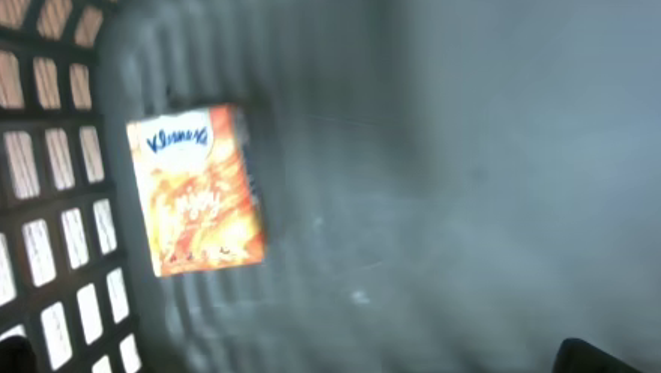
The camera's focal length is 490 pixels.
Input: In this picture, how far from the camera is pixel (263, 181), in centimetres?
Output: 25.1 centimetres.
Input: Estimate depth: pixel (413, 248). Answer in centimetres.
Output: 25.2 centimetres.
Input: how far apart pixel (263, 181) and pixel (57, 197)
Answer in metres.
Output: 0.097 metres.
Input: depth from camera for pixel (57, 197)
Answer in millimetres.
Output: 202 millimetres.
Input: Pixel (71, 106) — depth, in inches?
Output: 8.5 inches.
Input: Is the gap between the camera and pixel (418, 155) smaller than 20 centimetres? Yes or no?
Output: No.
